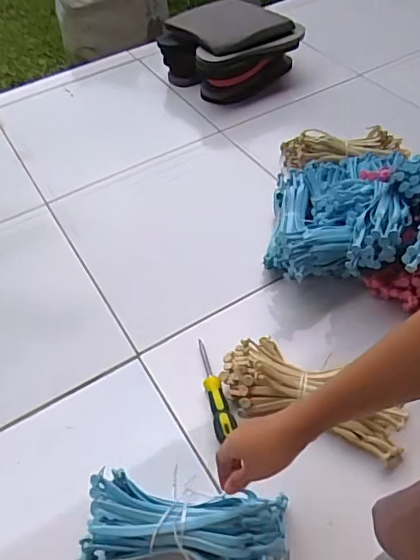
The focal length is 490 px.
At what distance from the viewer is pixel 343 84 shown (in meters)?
1.113

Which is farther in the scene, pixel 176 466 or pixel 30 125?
pixel 30 125

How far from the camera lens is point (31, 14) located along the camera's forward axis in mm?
1972

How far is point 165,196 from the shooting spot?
3.334 feet

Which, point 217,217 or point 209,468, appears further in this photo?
point 217,217

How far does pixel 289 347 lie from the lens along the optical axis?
0.808 metres

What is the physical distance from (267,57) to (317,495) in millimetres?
852

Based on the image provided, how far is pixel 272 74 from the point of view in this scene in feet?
3.542

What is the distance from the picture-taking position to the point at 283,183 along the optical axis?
2.785ft

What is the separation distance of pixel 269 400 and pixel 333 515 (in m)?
0.142

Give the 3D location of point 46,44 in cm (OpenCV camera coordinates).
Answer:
(-63.2, -91.1, 184.1)

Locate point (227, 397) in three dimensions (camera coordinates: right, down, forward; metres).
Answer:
(0.023, 0.153, 0.635)

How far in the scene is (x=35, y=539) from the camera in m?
0.590

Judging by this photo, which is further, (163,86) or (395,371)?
(163,86)

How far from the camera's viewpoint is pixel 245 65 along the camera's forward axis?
1019 mm

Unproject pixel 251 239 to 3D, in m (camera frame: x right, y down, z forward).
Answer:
(0.093, -0.092, 1.103)

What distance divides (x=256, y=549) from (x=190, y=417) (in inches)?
6.95

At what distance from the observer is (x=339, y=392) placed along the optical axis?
1.218 feet

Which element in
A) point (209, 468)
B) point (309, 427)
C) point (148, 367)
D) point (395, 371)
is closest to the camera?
point (395, 371)

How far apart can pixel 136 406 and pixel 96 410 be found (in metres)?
0.053

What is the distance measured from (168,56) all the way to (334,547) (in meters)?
0.975

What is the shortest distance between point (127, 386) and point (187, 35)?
2.434 feet

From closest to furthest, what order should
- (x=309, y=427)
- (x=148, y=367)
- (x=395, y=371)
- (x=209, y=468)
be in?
1. (x=395, y=371)
2. (x=309, y=427)
3. (x=209, y=468)
4. (x=148, y=367)
